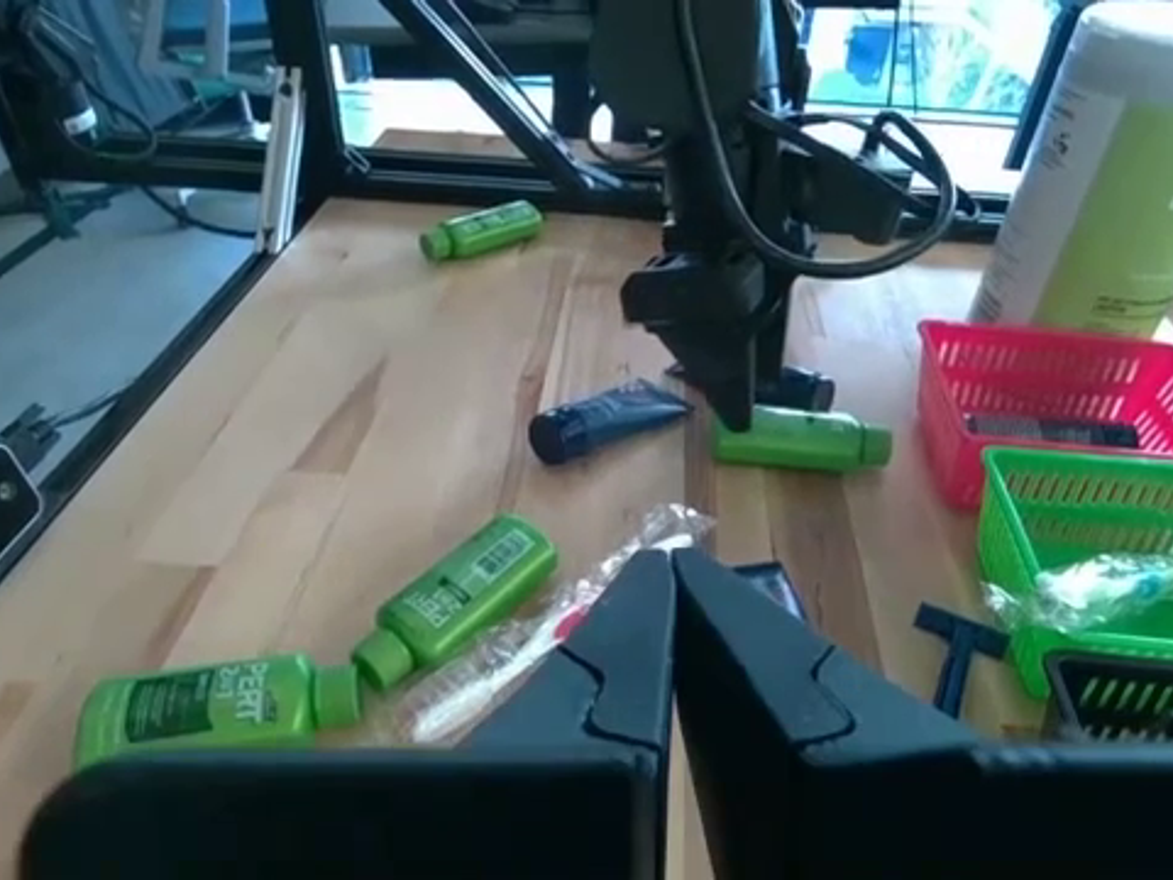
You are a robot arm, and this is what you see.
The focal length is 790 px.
If a hook dragged the green basket at (1074, 504) horizontally until it lined up with the picture's centre, would it move right or left?
left
Which way must the camera pan, right or left, for the green basket at (1074, 504) to arrive at the middle of the frame?
right
